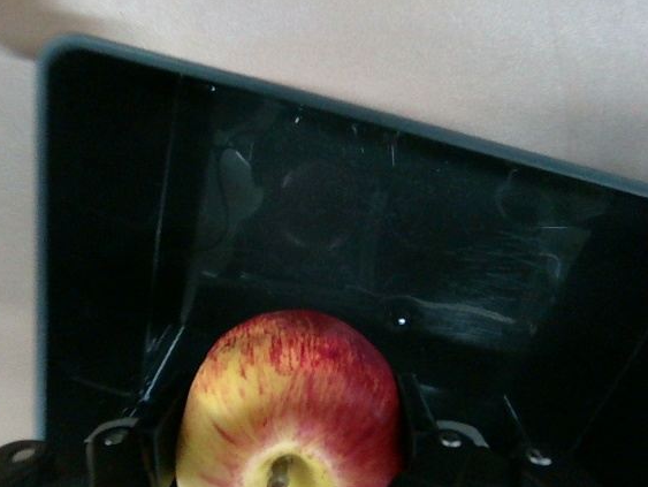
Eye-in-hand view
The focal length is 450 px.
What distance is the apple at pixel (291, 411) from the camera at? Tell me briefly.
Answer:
Approximately 12.5 centimeters.
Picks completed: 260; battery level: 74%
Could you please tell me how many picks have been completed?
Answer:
260 picks.
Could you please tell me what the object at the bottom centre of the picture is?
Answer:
It is a red and yellow apple.
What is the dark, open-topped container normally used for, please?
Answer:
Holding or storing things.
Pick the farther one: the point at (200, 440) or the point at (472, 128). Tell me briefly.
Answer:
The point at (472, 128) is further.
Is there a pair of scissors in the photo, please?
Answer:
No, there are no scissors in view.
